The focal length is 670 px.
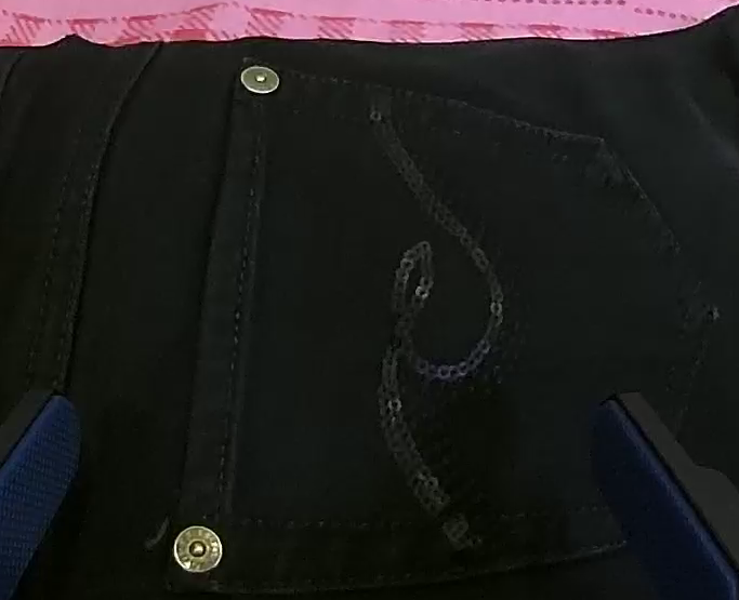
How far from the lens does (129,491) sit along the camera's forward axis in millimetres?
126

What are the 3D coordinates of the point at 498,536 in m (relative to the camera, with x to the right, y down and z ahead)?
(0.027, 0.051, 0.132)

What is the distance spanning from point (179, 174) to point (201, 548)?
85mm

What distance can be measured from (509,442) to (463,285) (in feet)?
0.122

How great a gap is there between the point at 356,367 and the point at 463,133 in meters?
0.069

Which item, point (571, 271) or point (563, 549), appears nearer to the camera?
point (563, 549)

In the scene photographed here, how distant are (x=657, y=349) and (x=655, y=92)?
0.088 metres

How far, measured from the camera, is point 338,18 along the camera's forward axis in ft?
0.750

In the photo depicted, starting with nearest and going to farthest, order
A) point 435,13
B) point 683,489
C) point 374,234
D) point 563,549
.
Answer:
point 683,489 → point 563,549 → point 374,234 → point 435,13

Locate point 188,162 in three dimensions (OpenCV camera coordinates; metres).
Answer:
(-0.043, -0.032, 0.150)

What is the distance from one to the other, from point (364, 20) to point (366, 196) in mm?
107

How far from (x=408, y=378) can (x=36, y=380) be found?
0.080m

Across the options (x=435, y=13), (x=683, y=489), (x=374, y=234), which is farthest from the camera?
(x=435, y=13)

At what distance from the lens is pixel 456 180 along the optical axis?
0.161 metres

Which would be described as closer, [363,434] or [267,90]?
[363,434]

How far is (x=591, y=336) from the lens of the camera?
0.152m

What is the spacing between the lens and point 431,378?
143 millimetres

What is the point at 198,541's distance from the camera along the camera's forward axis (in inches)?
4.90

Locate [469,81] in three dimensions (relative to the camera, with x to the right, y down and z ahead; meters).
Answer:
(0.029, -0.061, 0.178)

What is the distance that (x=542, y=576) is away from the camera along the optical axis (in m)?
0.130

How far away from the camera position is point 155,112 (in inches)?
6.05

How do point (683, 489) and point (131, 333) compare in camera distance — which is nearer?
point (683, 489)

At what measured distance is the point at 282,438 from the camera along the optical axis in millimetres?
134
